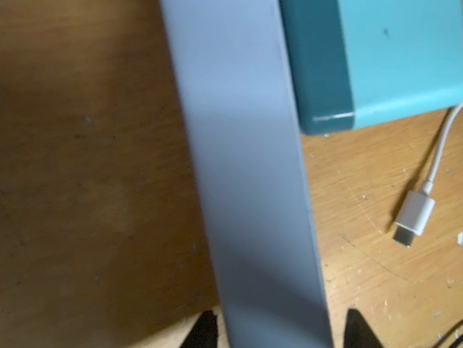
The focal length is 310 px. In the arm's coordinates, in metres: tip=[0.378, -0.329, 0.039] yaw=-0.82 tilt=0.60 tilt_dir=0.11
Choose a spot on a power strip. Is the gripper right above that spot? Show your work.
Power strip: at (252, 110)
Where the gripper would land: (275, 324)
Gap right in the image ≈ -0.015 m
Gap up in the image ≈ 0.059 m
Image right, in the arm's axes = (cos(yaw), sin(yaw)) = (cos(-0.82), sin(-0.82)) = (0.682, -0.731)
Image up, in the arm's axes = (-sin(yaw), cos(yaw)) = (0.731, 0.682)
Move = gap right * image right + gap up * image up = -0.015 * (0.682, -0.731) + 0.059 * (0.731, 0.682) = (0.033, 0.051) m
New position = tip + move = (0.378, -0.329) + (0.033, 0.051) = (0.411, -0.278) m
Length of the move = sqrt(0.033^2 + 0.051^2) = 0.061 m
Lined up (within 0.02 m)? 0.061 >= 0.02, so no
